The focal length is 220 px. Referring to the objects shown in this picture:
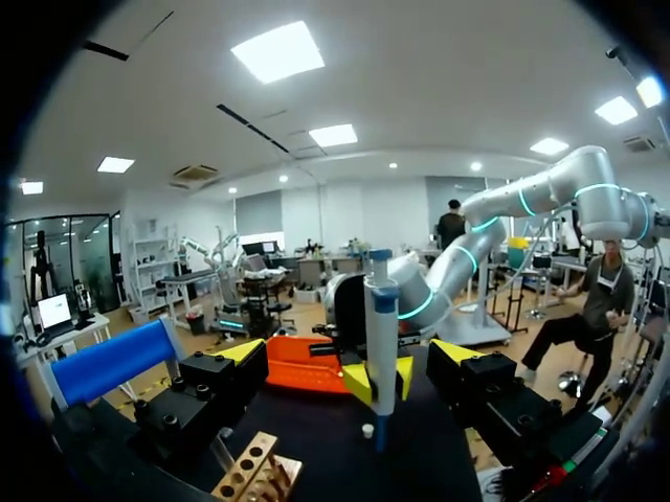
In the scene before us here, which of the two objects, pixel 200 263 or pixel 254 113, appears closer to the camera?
pixel 254 113

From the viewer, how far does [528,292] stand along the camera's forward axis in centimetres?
316.0

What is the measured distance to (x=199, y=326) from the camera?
2.430 meters

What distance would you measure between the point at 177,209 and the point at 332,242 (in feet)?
12.761

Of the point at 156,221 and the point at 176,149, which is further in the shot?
the point at 156,221

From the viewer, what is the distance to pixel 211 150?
100.16 inches

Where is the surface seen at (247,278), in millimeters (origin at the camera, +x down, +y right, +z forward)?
(185, -1066, 2254)

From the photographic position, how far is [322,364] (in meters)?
0.623

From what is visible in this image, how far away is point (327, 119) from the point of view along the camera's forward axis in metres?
2.366

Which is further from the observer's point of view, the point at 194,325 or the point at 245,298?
the point at 245,298

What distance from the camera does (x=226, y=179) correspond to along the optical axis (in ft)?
12.701

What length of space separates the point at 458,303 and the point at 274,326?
277.0cm

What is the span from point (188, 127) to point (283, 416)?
2.902 m

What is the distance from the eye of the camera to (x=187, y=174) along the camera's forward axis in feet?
10.254

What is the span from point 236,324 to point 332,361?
227.0cm

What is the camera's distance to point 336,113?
7.325 feet

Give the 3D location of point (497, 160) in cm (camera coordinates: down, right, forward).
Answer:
(-199.2, 298.6, 328.4)

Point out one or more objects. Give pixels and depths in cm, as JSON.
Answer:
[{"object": "pipette", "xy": [381, 345], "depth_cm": 15.5}]
